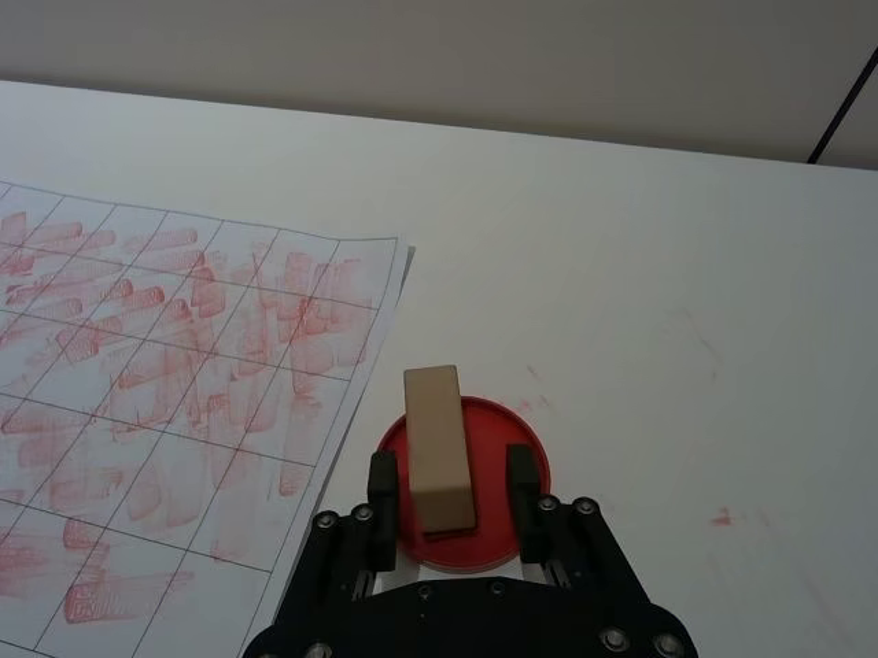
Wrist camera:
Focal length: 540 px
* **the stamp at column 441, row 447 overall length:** 2.1 inches
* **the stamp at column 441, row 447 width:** 0.7 inches
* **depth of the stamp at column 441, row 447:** 6.6 inches
